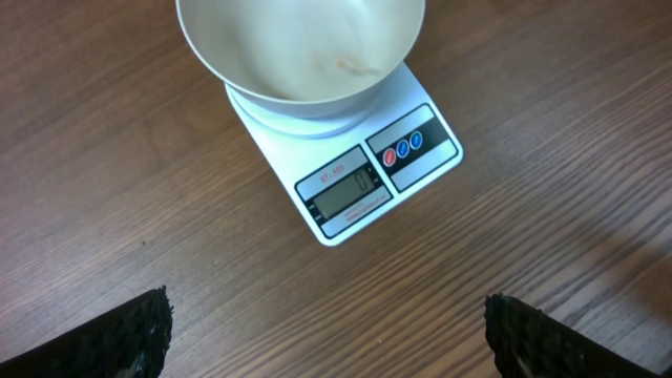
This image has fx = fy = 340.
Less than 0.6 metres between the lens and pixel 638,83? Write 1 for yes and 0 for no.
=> 1
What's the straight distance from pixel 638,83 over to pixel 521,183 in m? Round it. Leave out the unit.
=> 0.17
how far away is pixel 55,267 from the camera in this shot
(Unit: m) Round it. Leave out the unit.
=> 0.29
